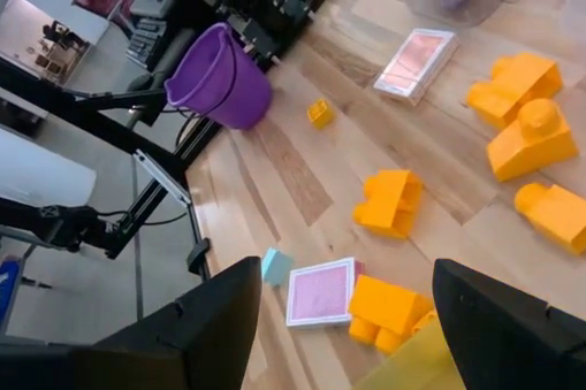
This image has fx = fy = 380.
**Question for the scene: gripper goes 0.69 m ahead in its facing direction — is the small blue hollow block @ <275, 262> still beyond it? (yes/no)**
No.

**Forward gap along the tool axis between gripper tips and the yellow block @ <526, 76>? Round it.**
~26 cm.

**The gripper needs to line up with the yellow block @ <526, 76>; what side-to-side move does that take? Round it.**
18 cm to the right.

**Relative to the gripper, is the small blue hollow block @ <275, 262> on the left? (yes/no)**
Yes.

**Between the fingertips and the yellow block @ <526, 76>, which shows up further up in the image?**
The yellow block @ <526, 76>.

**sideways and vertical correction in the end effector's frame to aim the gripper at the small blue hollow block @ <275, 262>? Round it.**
6 cm to the left, 17 cm down.

